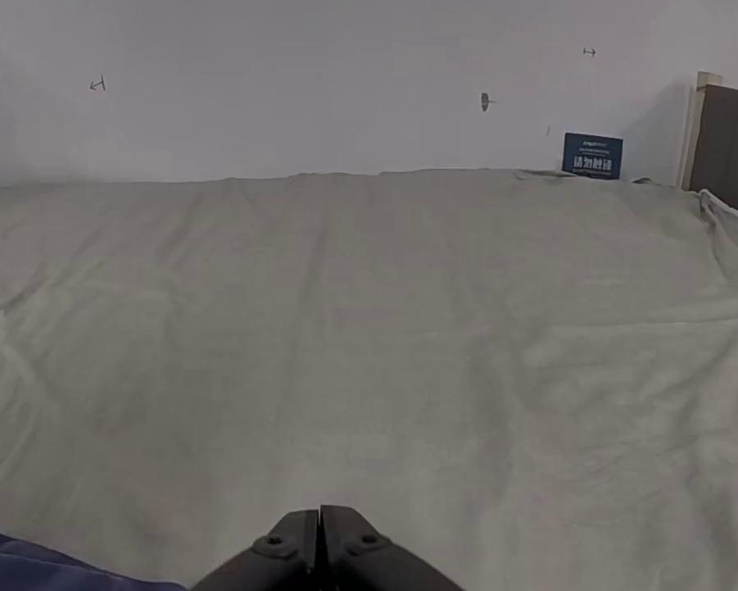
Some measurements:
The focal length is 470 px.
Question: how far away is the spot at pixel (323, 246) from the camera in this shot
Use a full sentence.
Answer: From the look of it, the spot at pixel (323, 246) is 25.2 in from the camera.

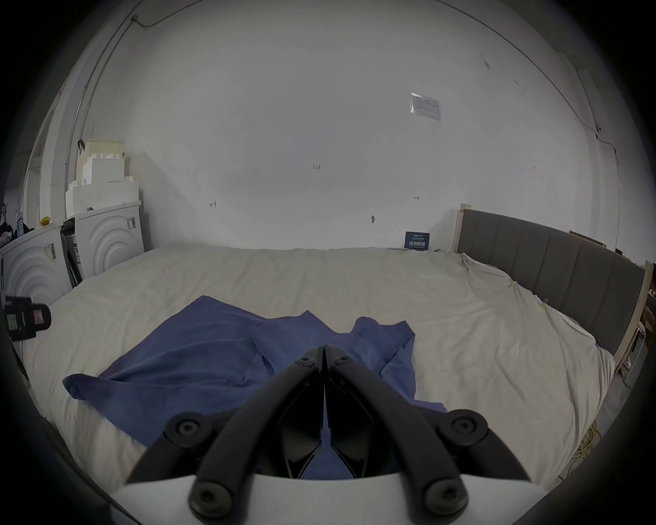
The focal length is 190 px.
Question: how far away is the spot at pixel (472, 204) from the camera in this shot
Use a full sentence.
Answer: From the look of it, the spot at pixel (472, 204) is 42.9 in from the camera.

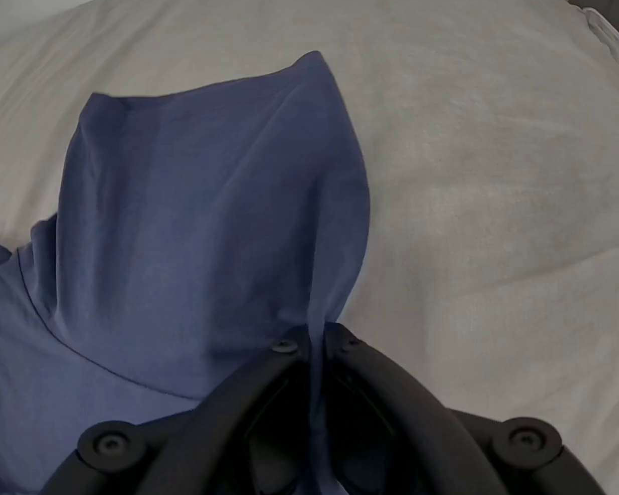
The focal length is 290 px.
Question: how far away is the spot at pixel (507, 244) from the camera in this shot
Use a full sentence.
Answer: From the look of it, the spot at pixel (507, 244) is 4.6 in from the camera.

